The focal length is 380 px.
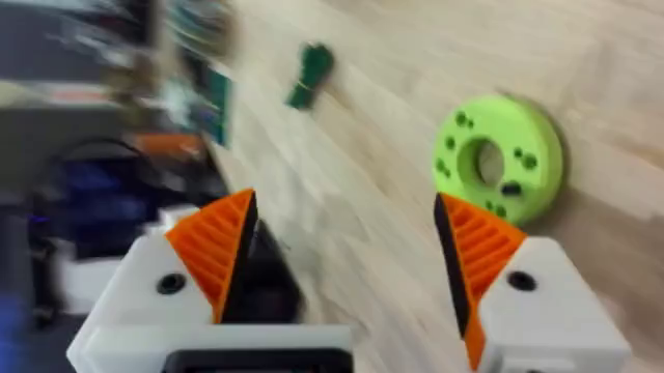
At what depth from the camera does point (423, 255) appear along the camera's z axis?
332 millimetres

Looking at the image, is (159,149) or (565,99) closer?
(565,99)

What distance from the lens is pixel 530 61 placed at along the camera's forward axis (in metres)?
0.24

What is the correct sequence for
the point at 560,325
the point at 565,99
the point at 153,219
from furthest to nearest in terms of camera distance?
1. the point at 153,219
2. the point at 565,99
3. the point at 560,325

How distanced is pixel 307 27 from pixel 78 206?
2.02 m

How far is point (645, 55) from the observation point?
18.7 cm

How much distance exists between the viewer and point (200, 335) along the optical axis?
123mm

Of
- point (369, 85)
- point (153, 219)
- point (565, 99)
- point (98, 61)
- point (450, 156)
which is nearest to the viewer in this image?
point (565, 99)

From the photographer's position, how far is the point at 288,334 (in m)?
0.12

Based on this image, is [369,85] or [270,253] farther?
[270,253]

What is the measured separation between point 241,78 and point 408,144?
1.642 feet

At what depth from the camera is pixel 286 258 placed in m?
0.59

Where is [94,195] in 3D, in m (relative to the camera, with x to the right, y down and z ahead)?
(-1.268, 0.075, 1.989)

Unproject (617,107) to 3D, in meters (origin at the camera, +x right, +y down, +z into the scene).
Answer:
(0.148, -0.039, 0.200)

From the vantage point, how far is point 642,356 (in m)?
0.20

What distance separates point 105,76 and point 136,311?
369.8 cm

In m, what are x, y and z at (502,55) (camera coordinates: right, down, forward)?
(0.111, -0.085, 0.255)

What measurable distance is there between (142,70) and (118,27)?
0.52m

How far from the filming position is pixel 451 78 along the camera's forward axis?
11.54 inches

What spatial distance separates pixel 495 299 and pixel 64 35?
383.1 cm

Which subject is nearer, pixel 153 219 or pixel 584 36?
pixel 584 36

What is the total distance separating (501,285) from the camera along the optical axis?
0.14m

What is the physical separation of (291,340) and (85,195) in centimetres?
225.2
